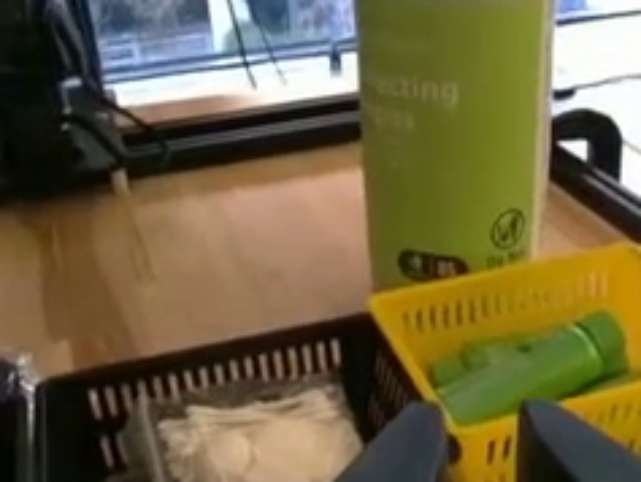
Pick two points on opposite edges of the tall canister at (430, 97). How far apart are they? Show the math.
True size: about 10.0 cm
Edge pixels: (361, 97), (550, 97)
Size in the image = 550 - 361 = 189 px
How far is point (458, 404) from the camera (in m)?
0.384
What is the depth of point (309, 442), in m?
0.373
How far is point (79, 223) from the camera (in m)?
0.637
